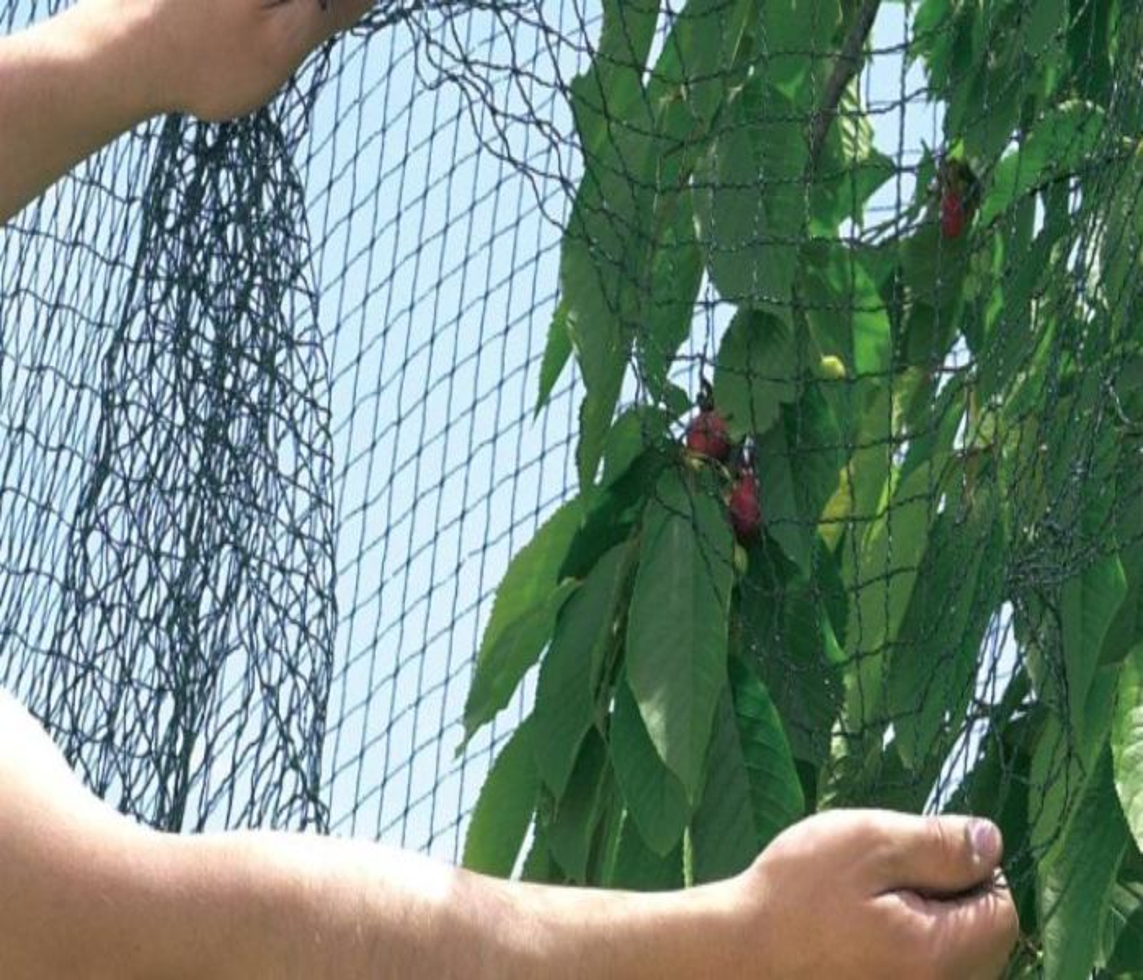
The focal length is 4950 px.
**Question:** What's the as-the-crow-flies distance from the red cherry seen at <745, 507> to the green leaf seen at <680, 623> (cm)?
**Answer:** 7.9 cm

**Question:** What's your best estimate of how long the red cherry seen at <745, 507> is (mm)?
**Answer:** 27 mm

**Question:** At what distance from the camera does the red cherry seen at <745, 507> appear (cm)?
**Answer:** 188.6 cm

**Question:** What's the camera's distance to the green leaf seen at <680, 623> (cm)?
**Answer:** 182.4 cm

